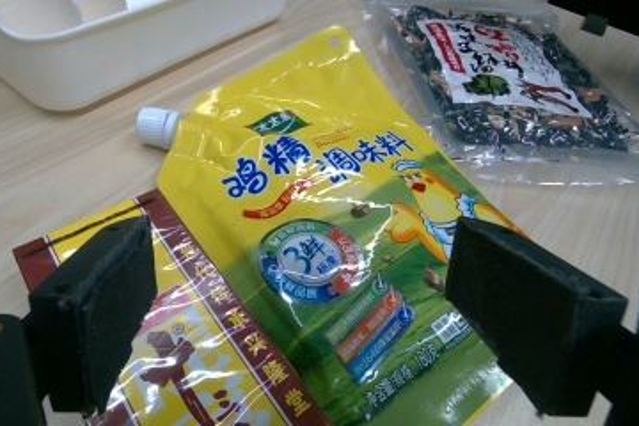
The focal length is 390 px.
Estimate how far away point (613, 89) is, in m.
0.315
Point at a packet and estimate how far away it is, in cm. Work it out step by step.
Location: (318, 194)
Opposite edges: (236, 79), (484, 404)
Span in the image = √((484 − 236)² + (404 − 79)²) = 409 px
Physical span ≈ 20.1 cm
Depth = focal length × physical span ÷ span in the image = 390 × 20.1 ÷ 409 = 19.2 cm
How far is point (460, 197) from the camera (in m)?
0.186
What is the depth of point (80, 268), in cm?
7.0
